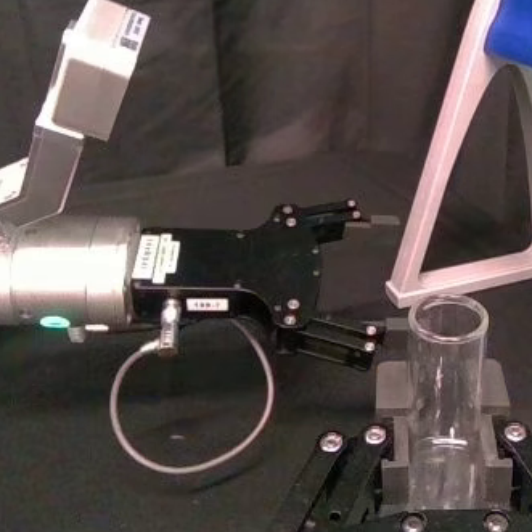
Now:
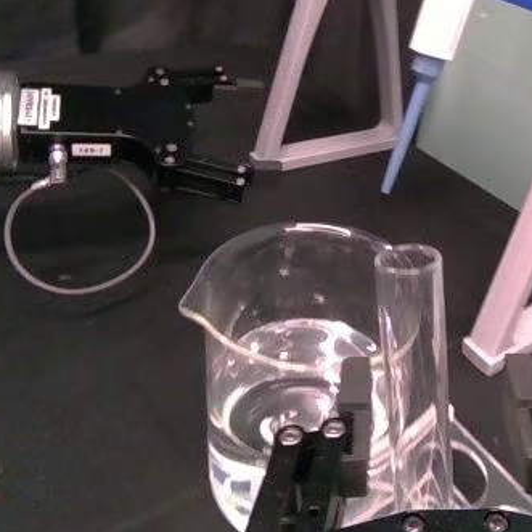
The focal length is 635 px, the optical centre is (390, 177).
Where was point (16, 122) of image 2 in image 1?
[131, 276]
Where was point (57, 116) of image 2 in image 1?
[173, 267]
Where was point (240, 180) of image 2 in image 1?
[369, 344]
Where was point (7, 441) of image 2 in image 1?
out of view
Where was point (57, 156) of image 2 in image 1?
[169, 315]
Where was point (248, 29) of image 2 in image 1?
[390, 136]
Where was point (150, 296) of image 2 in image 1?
[265, 468]
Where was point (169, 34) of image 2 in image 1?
[311, 143]
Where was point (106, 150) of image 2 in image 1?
[223, 304]
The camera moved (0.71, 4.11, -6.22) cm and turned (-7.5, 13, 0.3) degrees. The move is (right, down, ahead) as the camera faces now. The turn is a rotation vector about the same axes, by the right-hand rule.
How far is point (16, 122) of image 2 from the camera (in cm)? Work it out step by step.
In image 1: (131, 276)
Lens distortion: small
Without the rotation = (131, 276) rotated by (7.5, -13, -0.3) degrees = (-53, 201)
Shift in y = 201 - 122 = 79 px
Pixels from centre = 201 - 177 = 24 px
Depth = (focal length × move down - pixels from centre × move ahead) / shift = (635 × 4.11 - 24 × (-6.22)) / 79 = (2609.85 - (-149.28)) / 79 = 2759.13 / 79 = 34.9 cm
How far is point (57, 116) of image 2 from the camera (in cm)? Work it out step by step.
In image 1: (173, 267)
Lens distortion: small
Without the rotation = (173, 267) rotated by (7.5, -13, -0.3) degrees = (-1, 190)
Shift in y = 190 - 116 = 74 px
Pixels from centre = 190 - 177 = 13 px
Depth = (focal length × move down - pixels from centre × move ahead) / shift = (635 × 4.11 - 13 × (-6.22)) / 74 = (2609.85 - (-80.86)) / 74 = 2690.71 / 74 = 36.4 cm
